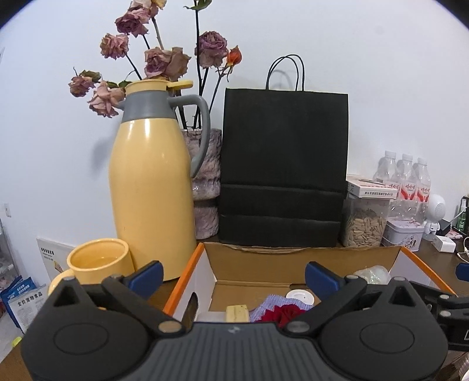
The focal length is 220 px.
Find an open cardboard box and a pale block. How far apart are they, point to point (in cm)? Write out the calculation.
Open cardboard box: at (252, 258), depth ~ 31.0 cm
Pale block: at (237, 313), depth ~ 19.1 cm
Offset across the image ~ 3.6 cm
Depth offset = 31.0 - 19.1 = 11.9 cm
Distance = sqrt(offset across the image**2 + depth offset**2) = sqrt(3.6**2 + 11.9**2) = 12.4 cm
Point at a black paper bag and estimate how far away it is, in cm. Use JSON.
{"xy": [283, 167], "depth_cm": 41.8}
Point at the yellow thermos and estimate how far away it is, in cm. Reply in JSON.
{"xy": [149, 188], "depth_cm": 28.8}
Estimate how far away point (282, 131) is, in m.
0.400
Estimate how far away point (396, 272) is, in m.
0.280
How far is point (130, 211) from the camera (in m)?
0.292
